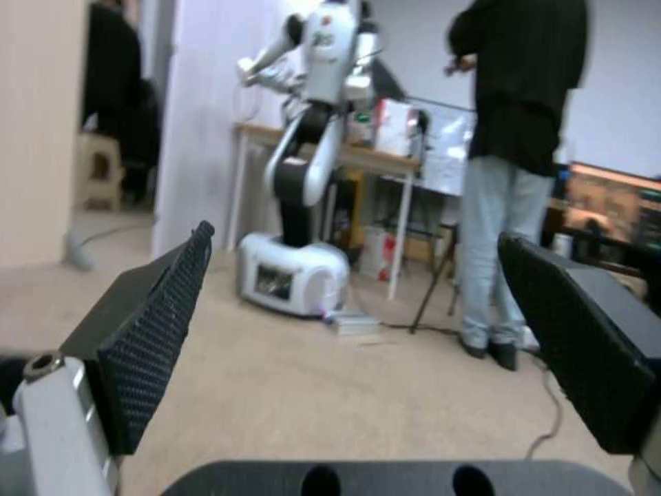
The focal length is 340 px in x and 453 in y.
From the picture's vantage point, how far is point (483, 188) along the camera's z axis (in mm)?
1424

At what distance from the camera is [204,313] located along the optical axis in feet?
4.215

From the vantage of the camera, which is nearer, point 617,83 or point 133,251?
point 133,251

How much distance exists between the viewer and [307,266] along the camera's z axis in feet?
4.549

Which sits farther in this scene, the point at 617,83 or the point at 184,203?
the point at 617,83

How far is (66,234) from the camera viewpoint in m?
1.413

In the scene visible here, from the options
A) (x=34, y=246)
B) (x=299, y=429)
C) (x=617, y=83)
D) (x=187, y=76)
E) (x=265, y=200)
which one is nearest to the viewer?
(x=299, y=429)

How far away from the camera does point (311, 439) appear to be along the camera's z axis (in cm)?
76.8

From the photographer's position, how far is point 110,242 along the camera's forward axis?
1.877m

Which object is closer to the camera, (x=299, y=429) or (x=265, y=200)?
(x=299, y=429)

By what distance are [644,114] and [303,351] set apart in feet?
14.901

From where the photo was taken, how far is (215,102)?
2007mm

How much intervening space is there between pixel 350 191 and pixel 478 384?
2.734 meters

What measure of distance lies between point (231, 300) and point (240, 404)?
0.687 m

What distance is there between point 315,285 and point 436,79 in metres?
3.427

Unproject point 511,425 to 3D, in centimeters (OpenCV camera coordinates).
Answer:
(55.3, 40.8, 102.2)

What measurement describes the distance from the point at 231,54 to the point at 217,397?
175.6cm

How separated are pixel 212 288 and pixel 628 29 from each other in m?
4.820

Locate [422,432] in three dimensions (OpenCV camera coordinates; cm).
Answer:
(24.2, 36.6, 88.8)

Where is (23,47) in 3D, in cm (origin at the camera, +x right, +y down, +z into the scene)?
(-106.7, -52.1, 115.6)

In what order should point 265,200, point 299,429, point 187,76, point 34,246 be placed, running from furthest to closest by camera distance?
point 265,200 → point 187,76 → point 34,246 → point 299,429

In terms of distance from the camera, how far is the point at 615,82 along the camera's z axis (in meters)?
3.711

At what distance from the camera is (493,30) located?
4.634 feet
